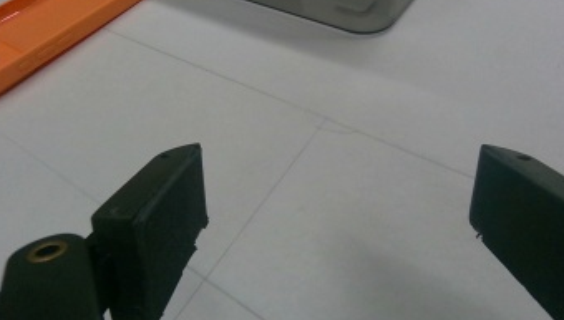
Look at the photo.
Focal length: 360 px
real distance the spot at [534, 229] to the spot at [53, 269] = 91 mm
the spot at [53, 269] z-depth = 60 mm
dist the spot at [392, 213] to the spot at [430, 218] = 15 mm
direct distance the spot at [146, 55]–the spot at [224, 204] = 125 mm
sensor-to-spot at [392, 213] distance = 148 mm
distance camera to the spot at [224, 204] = 162 mm
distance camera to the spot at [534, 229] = 74 mm
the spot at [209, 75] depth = 212 mm
